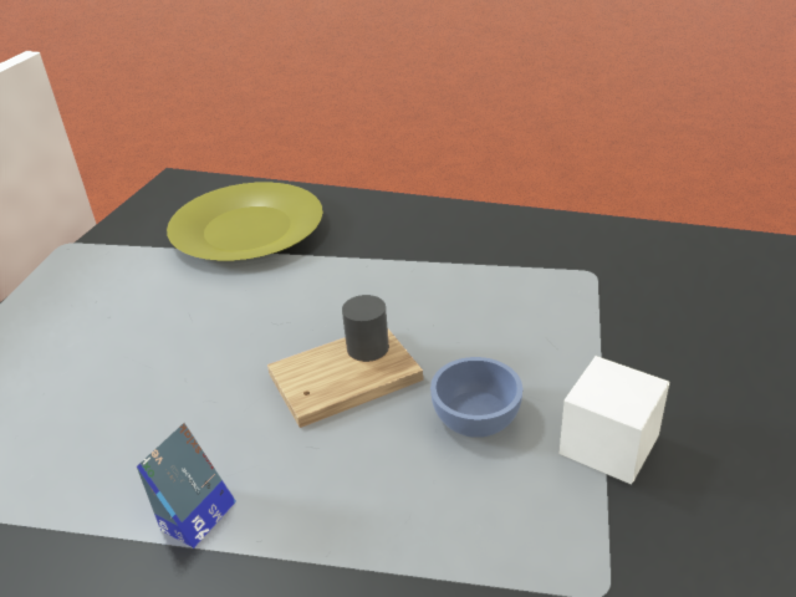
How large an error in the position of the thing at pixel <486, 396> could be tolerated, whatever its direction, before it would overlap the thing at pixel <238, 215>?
0.246 m.
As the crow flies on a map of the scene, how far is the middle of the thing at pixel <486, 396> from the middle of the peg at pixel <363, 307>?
0.108 m.
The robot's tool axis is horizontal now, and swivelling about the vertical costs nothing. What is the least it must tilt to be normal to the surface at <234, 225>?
90°.
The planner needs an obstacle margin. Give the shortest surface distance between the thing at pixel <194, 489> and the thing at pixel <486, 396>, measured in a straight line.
0.152 m.
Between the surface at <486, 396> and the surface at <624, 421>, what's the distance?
0.124 m.
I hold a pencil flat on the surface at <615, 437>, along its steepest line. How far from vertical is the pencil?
0°.
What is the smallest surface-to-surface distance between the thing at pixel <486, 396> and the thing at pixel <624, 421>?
0.036 m.
